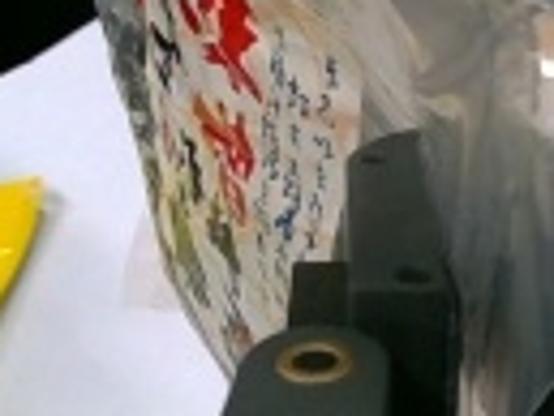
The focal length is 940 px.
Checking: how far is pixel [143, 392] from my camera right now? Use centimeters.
I'd say 44.4 centimeters.
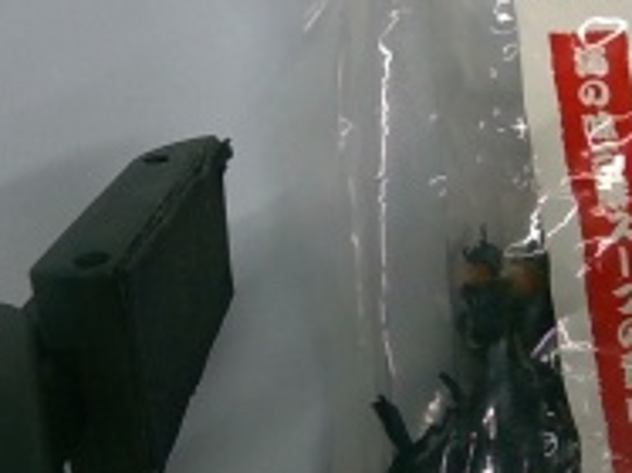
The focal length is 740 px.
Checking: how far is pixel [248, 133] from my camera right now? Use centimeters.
I'd say 12.4 centimeters.
